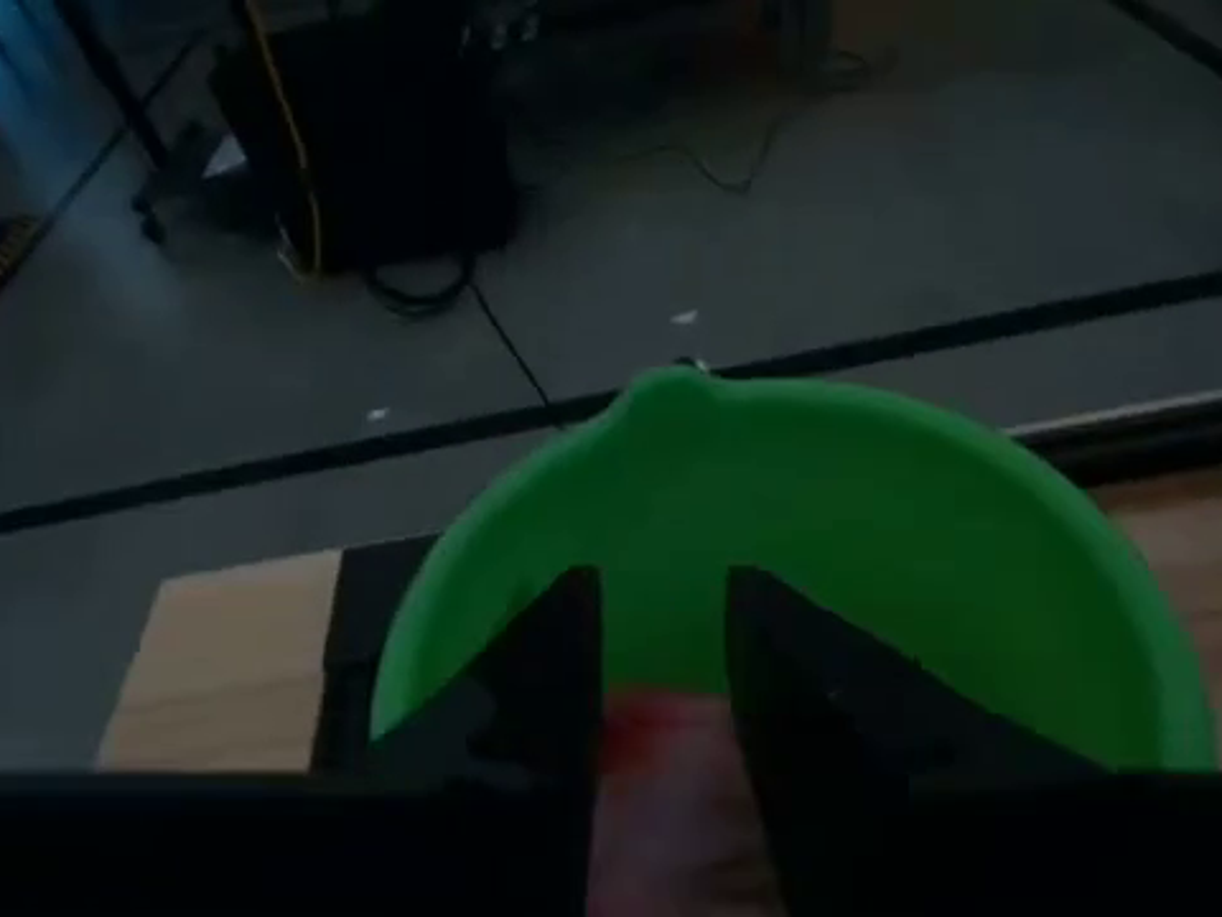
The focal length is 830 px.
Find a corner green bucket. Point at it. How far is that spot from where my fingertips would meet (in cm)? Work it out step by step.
Where the fingertips would meet: at (670, 611), depth: about 11.0 cm
Corner green bucket: at (823, 482), depth: about 22.7 cm
Forward = object depth - fingertip depth = 22.7 - 11.0 = 11.7 cm
Right of the fingertips: about 5.3 cm
Down from the fingertips: about -1.5 cm
Total distance = sqrt(forward^2 + right^2 + down^2) = sqrt(11.7^2 + 5.3^2 + (-1.5)^2) = 12.9 cm
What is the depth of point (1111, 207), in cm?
178.8
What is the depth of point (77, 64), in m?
3.910
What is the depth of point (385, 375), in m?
1.894
